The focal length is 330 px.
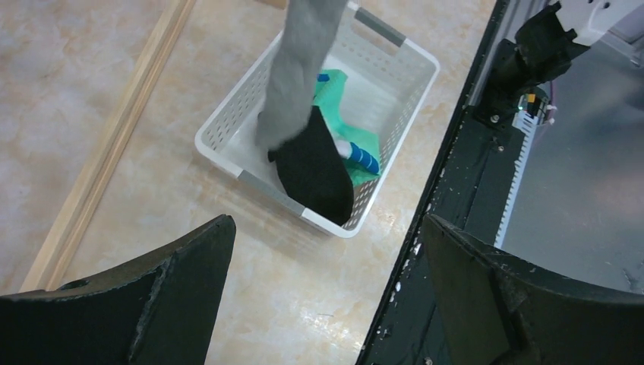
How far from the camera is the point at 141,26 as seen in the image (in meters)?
0.472

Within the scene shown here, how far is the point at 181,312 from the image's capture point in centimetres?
9.7

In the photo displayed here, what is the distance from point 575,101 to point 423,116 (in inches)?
12.98

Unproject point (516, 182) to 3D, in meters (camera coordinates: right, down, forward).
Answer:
(0.308, 0.000, 0.532)

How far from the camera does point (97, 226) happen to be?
0.384 m

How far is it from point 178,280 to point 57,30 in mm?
529

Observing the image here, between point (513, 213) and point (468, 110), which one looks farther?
point (468, 110)

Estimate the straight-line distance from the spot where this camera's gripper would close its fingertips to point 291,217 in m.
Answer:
0.294

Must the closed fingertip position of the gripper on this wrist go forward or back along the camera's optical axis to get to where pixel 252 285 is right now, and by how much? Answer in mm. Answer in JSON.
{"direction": "forward", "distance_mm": 254}

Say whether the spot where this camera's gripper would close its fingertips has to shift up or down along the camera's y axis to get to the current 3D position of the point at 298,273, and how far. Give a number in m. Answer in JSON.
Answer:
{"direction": "down", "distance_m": 0.097}

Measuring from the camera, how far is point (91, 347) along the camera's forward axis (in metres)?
0.061

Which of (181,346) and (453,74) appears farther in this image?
(453,74)

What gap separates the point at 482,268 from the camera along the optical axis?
0.301 feet

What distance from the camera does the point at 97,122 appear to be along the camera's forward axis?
41.9 centimetres

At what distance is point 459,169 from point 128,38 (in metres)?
0.527

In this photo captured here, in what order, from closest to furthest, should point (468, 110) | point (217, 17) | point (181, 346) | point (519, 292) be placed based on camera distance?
point (519, 292) < point (181, 346) < point (217, 17) < point (468, 110)

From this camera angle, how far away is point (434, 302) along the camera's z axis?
445 millimetres

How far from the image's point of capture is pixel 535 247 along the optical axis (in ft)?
1.660

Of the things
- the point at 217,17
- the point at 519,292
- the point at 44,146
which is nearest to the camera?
the point at 519,292

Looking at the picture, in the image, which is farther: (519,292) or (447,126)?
(447,126)

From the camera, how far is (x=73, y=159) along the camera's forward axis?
399mm

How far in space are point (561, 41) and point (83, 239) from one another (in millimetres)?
654

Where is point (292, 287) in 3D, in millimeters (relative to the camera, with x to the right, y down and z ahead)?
(-45, 131, 414)

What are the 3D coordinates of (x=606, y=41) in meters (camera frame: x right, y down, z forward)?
(0.594, -0.300, 0.691)

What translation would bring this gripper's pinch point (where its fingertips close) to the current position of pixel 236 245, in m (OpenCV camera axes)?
(-0.114, 0.059, 0.264)

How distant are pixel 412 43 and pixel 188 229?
1.286 feet

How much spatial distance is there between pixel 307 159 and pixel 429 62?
0.767 ft
